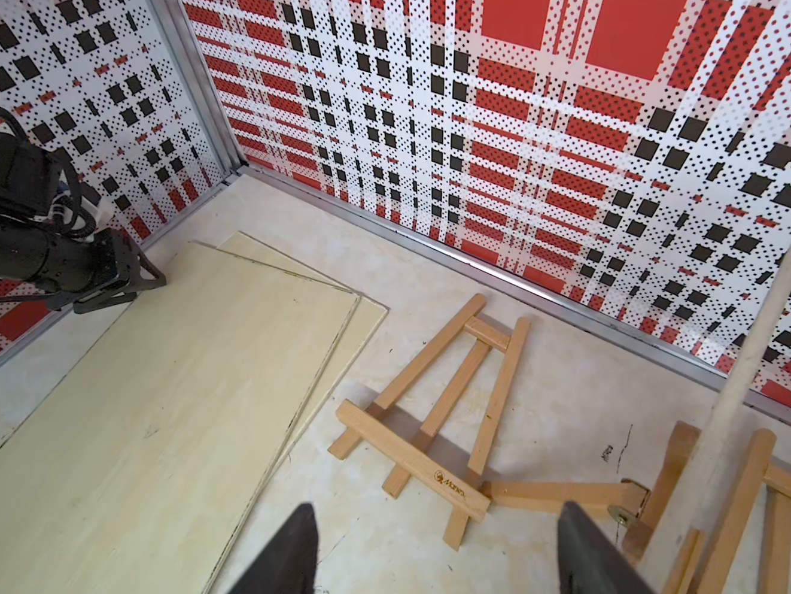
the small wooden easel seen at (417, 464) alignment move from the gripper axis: Left by 2 centimeters / down by 25 centimeters.
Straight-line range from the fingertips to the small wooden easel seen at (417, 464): 35 centimeters.
